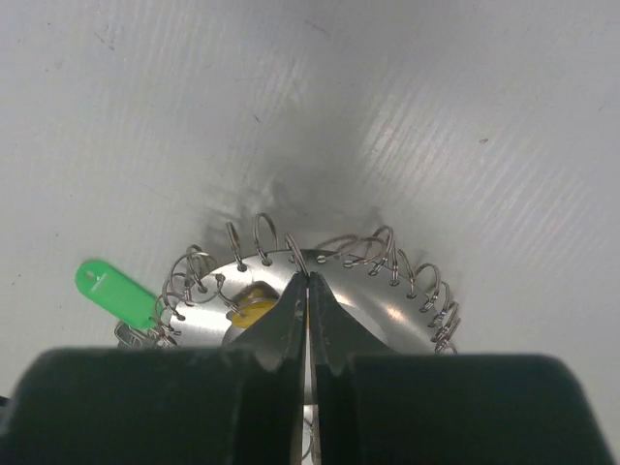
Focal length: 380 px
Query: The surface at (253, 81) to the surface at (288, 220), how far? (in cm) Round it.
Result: Approximately 6 centimetres
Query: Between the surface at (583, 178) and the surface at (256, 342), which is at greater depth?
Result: The surface at (583, 178)
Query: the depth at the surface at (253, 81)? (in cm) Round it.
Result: Approximately 16 centimetres
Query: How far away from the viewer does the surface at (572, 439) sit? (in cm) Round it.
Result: Approximately 3 centimetres
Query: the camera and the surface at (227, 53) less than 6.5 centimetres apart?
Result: Nope
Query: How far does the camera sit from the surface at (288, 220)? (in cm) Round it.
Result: Approximately 18 centimetres
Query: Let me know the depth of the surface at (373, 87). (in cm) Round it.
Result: Approximately 16 centimetres
